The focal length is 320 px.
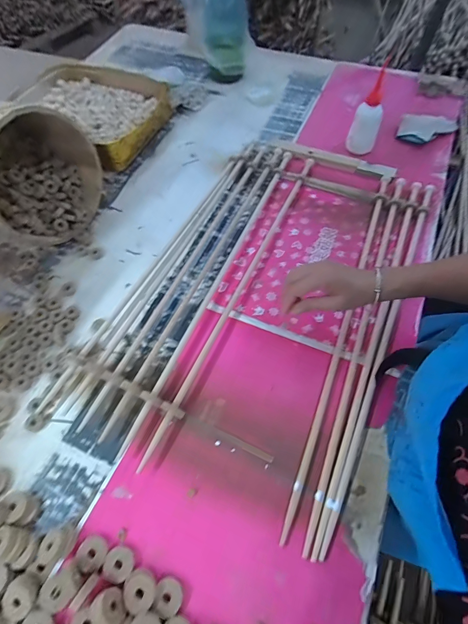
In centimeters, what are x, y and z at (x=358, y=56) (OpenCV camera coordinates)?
(72.2, -147.8, 183.4)

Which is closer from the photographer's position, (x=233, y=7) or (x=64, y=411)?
(x=64, y=411)

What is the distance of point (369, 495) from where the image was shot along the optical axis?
16.25 inches

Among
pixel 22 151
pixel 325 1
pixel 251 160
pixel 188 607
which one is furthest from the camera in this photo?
pixel 325 1

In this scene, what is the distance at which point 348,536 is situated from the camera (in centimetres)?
39.2

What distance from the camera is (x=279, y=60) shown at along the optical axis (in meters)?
0.897

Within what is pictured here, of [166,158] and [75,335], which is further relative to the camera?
[166,158]

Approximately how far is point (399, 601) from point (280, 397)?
378 mm

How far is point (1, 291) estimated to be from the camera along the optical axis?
0.594 m

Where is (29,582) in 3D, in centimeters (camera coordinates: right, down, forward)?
(-23.5, 31.1, 36.4)

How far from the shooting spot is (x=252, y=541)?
394 millimetres

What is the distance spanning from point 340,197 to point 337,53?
5.252 ft

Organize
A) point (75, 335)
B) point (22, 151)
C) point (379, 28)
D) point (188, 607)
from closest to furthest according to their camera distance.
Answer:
point (188, 607), point (75, 335), point (22, 151), point (379, 28)

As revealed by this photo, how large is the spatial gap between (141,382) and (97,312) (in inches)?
6.20

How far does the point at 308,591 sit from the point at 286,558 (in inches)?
1.49

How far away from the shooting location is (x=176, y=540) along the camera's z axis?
39.6 cm

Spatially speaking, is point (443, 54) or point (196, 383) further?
point (443, 54)

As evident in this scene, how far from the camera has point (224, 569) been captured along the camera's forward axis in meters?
0.382

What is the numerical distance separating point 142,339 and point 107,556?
294 millimetres

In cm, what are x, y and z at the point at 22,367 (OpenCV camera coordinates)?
(-33.8, 8.9, 50.6)

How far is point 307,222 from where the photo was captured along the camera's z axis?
653mm

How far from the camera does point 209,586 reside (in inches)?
14.74

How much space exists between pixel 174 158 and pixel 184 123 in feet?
0.404
